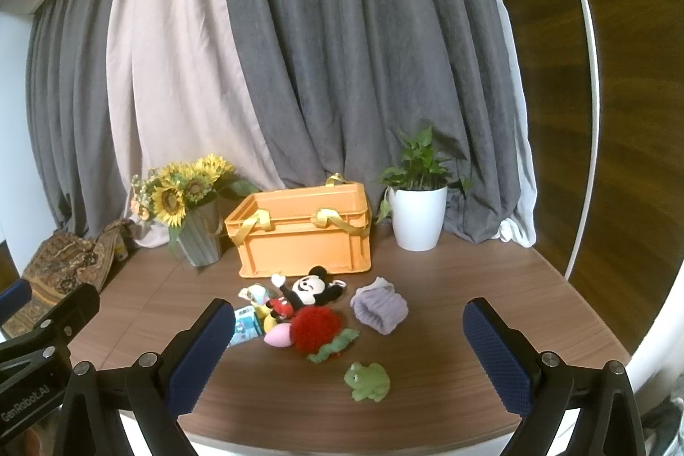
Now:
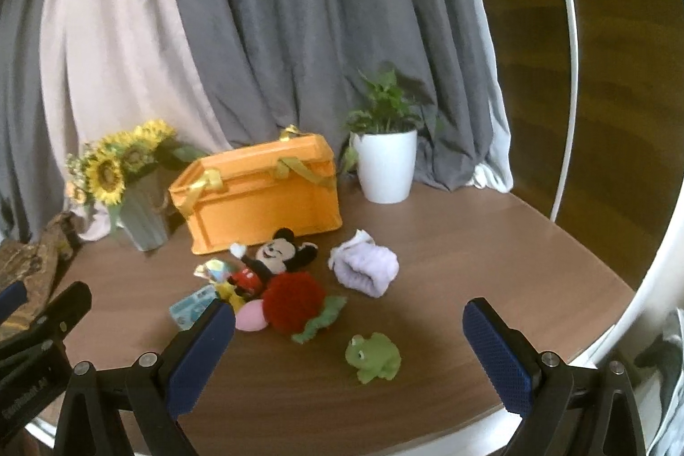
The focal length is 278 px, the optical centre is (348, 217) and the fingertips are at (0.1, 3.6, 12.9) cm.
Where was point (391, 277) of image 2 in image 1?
[399, 320]
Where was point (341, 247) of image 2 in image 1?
[362, 290]
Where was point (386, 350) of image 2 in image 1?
[379, 377]
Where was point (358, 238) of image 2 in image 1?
[377, 284]
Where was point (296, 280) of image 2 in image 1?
[319, 312]
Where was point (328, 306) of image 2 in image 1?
[339, 337]
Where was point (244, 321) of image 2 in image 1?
[273, 338]
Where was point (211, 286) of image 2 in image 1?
[252, 307]
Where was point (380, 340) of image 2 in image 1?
[376, 369]
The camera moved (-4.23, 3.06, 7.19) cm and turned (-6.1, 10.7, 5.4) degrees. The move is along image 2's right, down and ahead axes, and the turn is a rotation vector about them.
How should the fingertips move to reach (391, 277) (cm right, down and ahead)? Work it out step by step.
In image 1: (399, 320)
Lens distortion: too large to triangulate
Depth by eye ≈ 36.2 cm
Right of the camera ≈ 5.7 cm
Down from the camera ≈ 8.0 cm
Offset = (right, down, depth) − fingertips = (5.7, 8.0, 36.2) − (0.1, 3.6, 12.9) = (5.6, 4.4, 23.3) cm
Between the fingers? no
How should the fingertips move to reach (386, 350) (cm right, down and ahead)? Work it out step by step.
In image 1: (379, 377)
Lens distortion: too large to triangulate
Depth by eye ≈ 25.9 cm
Right of the camera ≈ 3.8 cm
Down from the camera ≈ 13.5 cm
Offset = (right, down, depth) − fingertips = (3.8, 13.5, 25.9) − (0.1, 3.6, 12.9) = (3.7, 9.9, 13.0) cm
Between the fingers? no
